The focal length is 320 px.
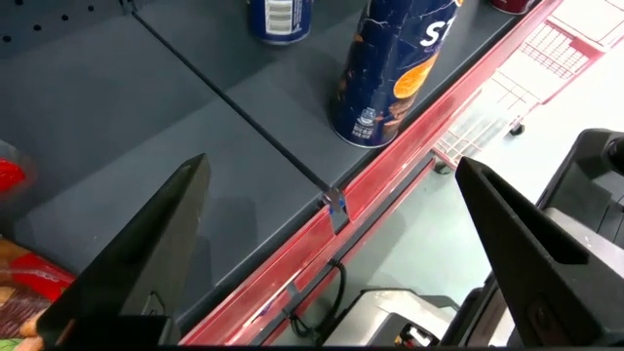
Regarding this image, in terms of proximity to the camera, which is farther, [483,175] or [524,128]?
[524,128]

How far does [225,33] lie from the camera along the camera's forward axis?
335mm

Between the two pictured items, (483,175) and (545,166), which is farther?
(545,166)

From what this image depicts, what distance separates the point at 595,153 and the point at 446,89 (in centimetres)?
30.5

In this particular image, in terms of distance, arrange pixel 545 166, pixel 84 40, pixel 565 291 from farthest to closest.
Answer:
pixel 545 166 > pixel 84 40 > pixel 565 291

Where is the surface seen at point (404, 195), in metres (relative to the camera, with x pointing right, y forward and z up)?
(0.381, 1.313, -0.056)

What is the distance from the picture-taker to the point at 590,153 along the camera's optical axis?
18.69 inches

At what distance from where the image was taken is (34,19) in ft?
0.92

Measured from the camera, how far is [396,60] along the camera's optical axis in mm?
213

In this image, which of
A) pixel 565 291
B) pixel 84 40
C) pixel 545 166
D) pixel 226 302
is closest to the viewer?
pixel 565 291

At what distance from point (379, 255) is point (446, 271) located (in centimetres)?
26.7

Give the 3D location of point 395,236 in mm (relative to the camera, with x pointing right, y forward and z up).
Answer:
(328, 1245, -212)

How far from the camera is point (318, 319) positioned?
1.03 metres

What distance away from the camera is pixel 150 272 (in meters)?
0.08

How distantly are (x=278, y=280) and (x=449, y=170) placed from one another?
53.04 inches

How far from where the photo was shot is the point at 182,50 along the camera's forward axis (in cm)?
31.5

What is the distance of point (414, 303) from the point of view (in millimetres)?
929

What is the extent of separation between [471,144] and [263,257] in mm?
1427

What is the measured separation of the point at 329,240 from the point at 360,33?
0.17 m

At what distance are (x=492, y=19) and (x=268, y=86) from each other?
1.086ft

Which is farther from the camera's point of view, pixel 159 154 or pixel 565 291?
pixel 159 154

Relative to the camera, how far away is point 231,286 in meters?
0.22

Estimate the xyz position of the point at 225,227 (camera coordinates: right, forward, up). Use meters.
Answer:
(-0.063, 0.237, -0.034)
